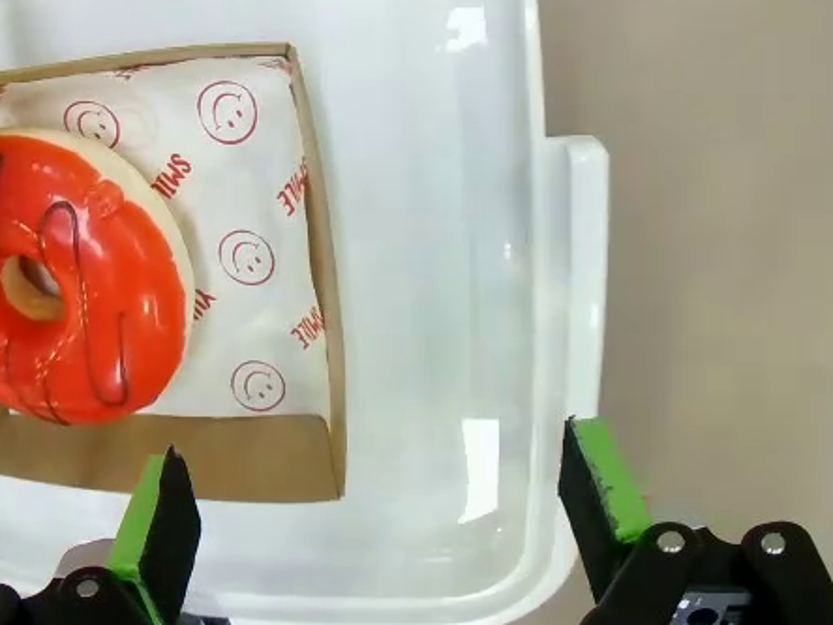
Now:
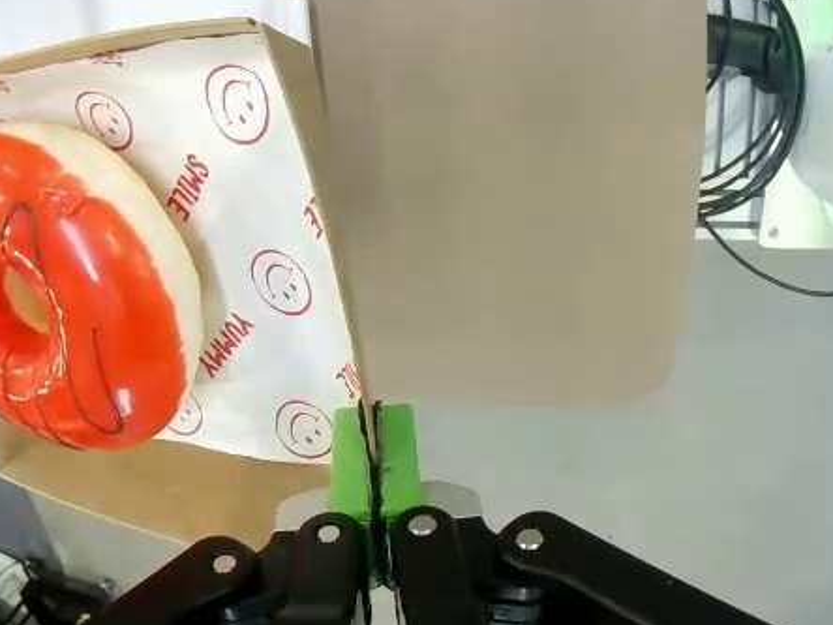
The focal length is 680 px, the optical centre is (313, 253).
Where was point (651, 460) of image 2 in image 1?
hidden
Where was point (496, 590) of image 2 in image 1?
on the gripper
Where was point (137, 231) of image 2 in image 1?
moved
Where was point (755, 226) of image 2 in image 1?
out of view
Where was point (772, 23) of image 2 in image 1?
out of view
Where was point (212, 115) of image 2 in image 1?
moved
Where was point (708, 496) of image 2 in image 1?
hidden
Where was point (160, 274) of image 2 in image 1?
moved
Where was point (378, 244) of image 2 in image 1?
hidden
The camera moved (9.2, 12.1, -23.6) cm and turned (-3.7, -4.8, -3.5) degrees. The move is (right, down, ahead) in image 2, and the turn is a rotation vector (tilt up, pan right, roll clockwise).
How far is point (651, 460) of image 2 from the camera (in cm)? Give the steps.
Match in image 1: hidden, so can't triangulate
Estimated depth ~ 140.4 cm
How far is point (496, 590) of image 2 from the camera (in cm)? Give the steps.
Match in image 1: it moves with the camera, so can't triangulate
Estimated depth ~ 9.6 cm
